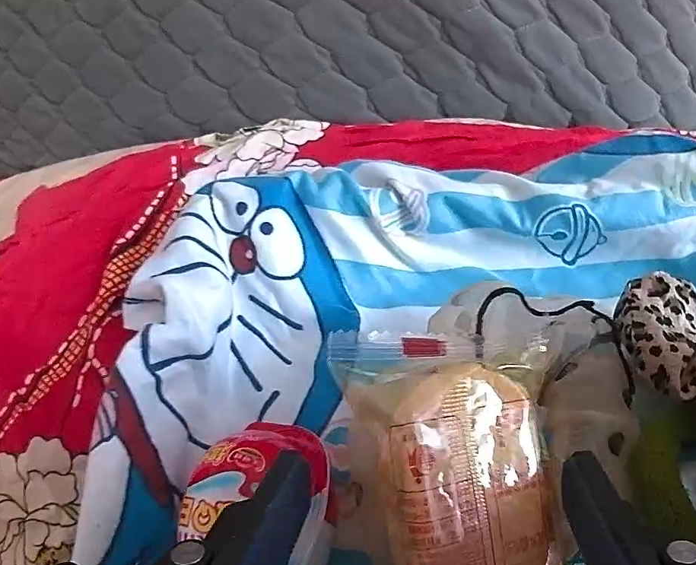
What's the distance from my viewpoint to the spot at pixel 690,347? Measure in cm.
~12.9 cm
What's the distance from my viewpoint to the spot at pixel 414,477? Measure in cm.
~9.4 cm
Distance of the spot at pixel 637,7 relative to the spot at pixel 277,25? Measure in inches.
~13.4 in
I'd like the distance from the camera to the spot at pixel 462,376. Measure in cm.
~10.2 cm
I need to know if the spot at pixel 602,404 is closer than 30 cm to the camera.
Yes
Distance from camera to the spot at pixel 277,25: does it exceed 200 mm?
Yes
